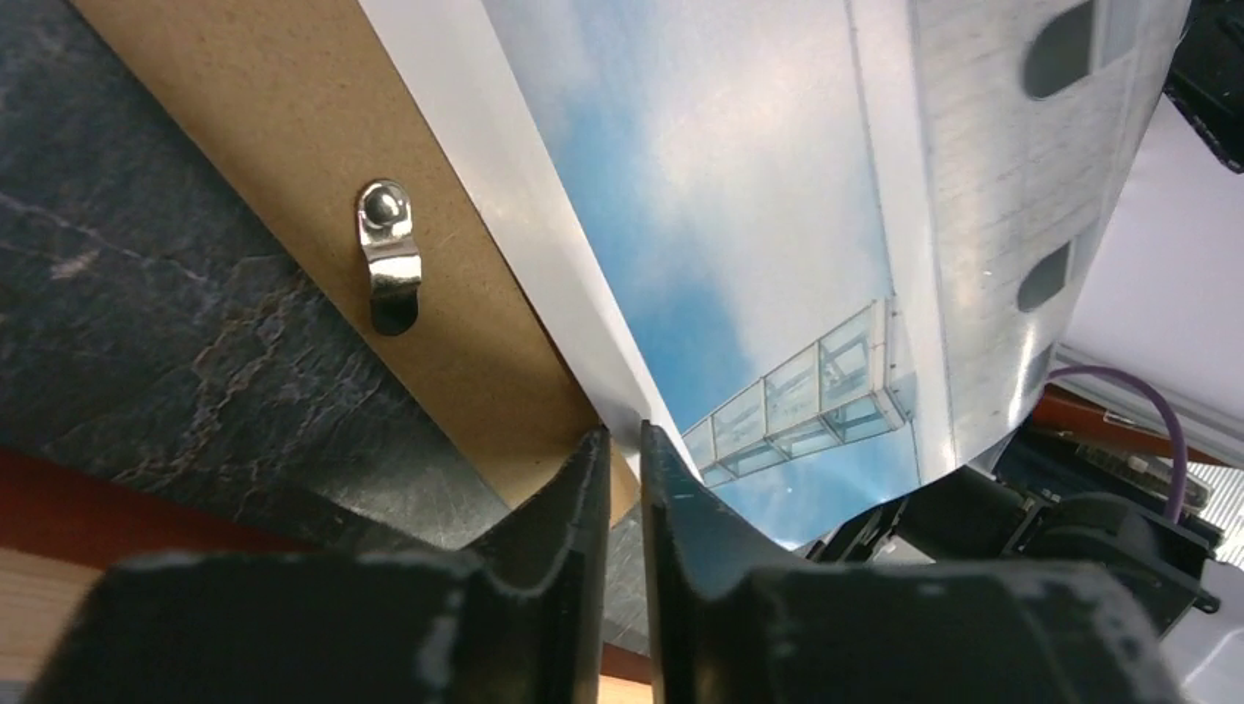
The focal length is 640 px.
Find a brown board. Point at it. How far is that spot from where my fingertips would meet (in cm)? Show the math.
Where the fingertips would meet: pixel (623, 433), depth ~ 14.9 cm
Brown board: pixel (270, 74), depth ~ 7.2 cm
Forward = object depth - fingertip depth = 7.2 - 14.9 = -7.7 cm
Right of the fingertips ~ -3.9 cm
Down from the fingertips ~ -5.0 cm
Total distance = sqrt(forward**2 + right**2 + down**2) = sqrt((-7.7)**2 + (-3.9)**2 + (-5.0)**2) = 10.0 cm
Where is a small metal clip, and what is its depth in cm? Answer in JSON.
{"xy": [386, 223], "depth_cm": 9.0}
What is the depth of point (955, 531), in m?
0.37
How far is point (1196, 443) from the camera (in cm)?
61.8
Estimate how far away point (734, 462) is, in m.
0.18
